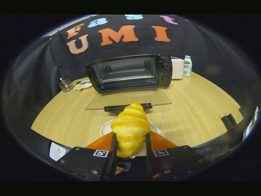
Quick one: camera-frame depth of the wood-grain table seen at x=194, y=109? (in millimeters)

261mm

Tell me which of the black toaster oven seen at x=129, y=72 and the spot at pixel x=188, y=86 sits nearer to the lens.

the spot at pixel x=188, y=86

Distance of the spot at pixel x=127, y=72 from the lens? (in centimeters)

50.5cm

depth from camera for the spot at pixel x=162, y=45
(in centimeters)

69.3cm

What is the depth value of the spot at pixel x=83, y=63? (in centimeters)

84.2cm

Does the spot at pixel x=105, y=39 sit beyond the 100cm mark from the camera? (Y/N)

N

